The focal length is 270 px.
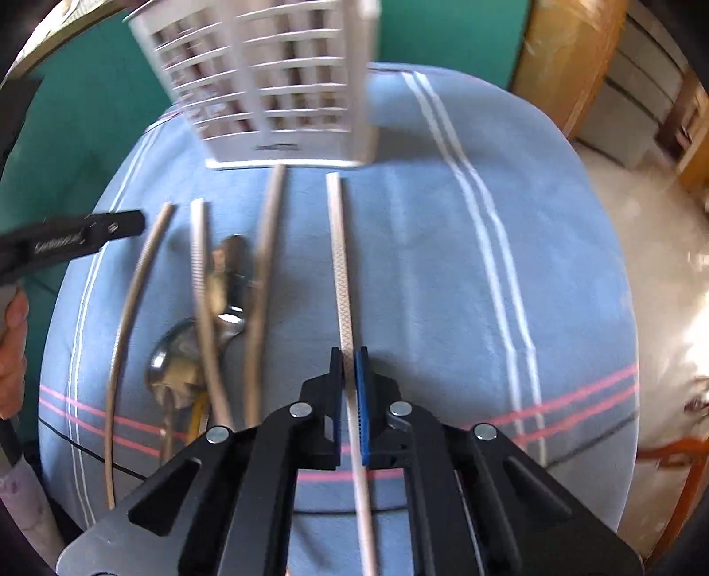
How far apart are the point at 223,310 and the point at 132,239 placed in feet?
0.416

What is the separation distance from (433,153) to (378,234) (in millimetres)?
88

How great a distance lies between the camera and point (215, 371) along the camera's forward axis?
0.122 m

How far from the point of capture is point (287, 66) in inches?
4.58

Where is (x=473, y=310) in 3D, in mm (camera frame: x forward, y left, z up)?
(134, -65, -12)

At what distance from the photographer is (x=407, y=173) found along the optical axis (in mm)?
174

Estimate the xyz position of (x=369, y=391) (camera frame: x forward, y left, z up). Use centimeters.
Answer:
(9.0, -0.7, -3.6)

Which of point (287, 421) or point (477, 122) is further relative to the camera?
point (477, 122)

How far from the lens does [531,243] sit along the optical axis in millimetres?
148

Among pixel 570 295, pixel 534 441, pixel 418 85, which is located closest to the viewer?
pixel 534 441

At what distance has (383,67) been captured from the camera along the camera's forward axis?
0.233 meters

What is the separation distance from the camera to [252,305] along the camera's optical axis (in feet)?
0.447

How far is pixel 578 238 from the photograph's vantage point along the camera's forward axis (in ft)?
0.487

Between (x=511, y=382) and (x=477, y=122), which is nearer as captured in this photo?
(x=511, y=382)

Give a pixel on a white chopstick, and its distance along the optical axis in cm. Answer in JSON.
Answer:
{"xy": [339, 248], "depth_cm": 15.0}

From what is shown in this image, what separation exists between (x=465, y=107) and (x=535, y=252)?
158mm

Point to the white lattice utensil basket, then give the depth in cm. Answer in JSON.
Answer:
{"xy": [275, 89], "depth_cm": 13.2}

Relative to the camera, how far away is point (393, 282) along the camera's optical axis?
0.143m

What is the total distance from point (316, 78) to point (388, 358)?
16.1 centimetres
